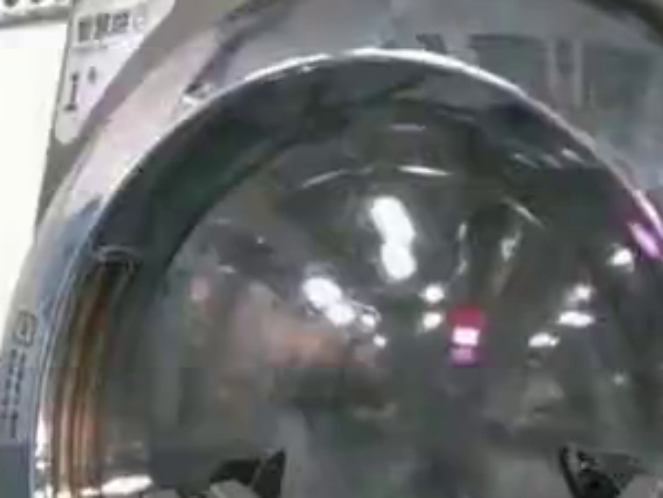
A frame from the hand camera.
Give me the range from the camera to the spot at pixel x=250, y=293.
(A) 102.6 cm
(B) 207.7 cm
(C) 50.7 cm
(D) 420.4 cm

C

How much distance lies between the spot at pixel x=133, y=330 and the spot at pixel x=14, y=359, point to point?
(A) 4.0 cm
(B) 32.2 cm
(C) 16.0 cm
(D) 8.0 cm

D

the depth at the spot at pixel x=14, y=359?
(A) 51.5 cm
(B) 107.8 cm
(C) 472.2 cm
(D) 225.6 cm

A

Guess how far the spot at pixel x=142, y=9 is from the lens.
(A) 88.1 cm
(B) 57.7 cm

B

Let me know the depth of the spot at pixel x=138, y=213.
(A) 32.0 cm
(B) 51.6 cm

B

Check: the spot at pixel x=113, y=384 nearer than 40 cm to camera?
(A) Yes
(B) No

B

